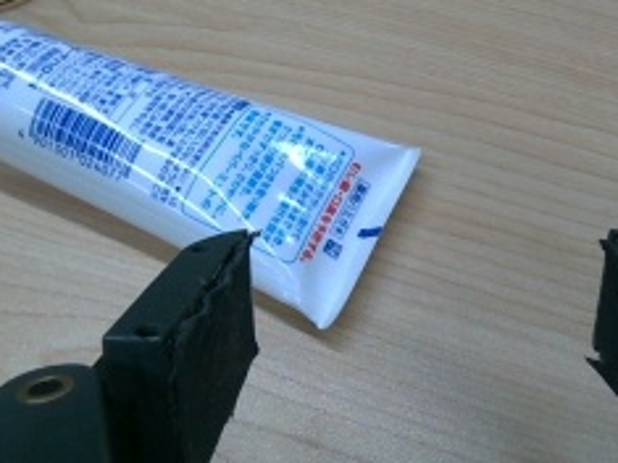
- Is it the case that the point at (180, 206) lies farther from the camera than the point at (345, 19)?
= no
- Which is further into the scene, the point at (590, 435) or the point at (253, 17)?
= point at (253, 17)
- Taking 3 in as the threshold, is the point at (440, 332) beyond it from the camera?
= yes
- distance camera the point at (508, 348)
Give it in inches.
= 5.4
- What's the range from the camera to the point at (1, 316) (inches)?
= 6.4
